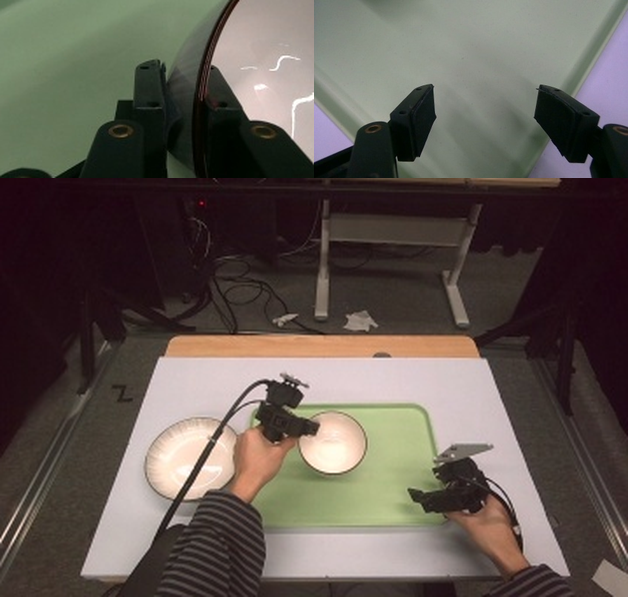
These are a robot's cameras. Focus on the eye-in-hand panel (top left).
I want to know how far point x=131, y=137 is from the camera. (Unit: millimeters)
Approx. 75 millimeters
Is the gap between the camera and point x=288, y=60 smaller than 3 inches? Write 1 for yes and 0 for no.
0
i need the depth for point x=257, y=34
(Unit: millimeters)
Approx. 180 millimeters
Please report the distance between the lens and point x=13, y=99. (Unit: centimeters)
Approx. 20.8 centimeters
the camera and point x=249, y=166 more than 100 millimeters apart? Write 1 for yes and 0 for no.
0
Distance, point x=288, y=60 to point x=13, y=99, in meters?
Approx. 0.191 meters
